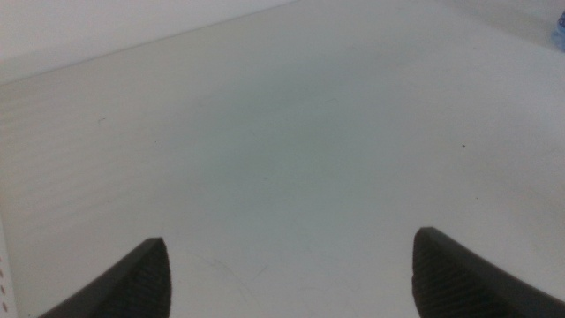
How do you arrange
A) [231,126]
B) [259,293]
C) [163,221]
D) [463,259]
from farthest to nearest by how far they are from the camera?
[231,126] > [163,221] > [259,293] > [463,259]

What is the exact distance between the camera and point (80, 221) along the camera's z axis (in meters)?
0.40

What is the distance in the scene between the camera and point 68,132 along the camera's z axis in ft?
1.54

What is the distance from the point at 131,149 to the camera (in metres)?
0.46

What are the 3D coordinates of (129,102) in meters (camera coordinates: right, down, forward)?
(-0.191, -0.072, 0.503)

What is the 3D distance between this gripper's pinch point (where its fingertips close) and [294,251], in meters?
0.26

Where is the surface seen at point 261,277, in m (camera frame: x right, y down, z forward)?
(-0.018, 0.105, 0.355)

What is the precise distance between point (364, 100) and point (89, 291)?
448 mm

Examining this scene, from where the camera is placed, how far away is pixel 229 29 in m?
0.60

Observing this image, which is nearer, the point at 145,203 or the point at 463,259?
the point at 463,259

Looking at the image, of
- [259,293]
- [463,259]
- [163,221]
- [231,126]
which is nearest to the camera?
[463,259]

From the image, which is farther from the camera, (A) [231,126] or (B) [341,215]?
(A) [231,126]

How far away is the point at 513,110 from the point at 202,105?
37.5 cm

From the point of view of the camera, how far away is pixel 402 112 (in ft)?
1.58

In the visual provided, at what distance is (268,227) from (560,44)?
0.49 meters

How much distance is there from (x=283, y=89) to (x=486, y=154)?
9.79 inches

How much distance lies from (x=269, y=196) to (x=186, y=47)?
11.08 inches

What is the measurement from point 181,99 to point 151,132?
62 millimetres

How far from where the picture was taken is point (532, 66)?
530 millimetres

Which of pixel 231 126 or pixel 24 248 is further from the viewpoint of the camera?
pixel 231 126

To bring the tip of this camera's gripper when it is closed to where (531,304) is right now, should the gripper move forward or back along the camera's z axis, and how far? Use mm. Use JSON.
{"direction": "back", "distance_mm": 45}

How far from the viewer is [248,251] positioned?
0.37 m

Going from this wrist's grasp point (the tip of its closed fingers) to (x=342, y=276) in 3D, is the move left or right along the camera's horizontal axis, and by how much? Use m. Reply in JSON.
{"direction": "right", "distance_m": 0.050}

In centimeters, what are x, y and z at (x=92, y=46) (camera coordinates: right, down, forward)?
(-24.1, -14.3, 51.1)

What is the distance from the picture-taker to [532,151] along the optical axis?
438 mm

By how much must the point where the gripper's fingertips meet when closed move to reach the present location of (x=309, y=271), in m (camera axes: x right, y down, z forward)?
(0.021, 0.069, 0.238)

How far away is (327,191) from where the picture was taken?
0.41 metres
